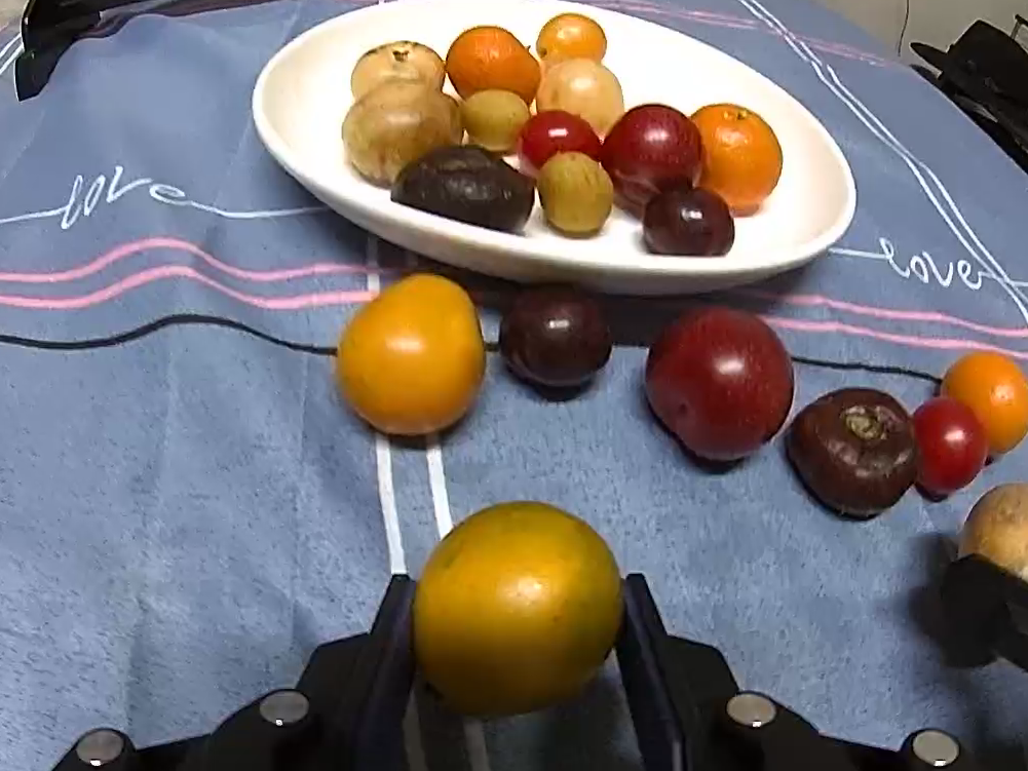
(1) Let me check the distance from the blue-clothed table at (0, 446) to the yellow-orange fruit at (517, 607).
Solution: about 16.0 cm
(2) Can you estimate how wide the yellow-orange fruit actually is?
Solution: about 3.6 cm
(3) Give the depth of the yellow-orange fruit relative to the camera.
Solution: about 9.8 cm
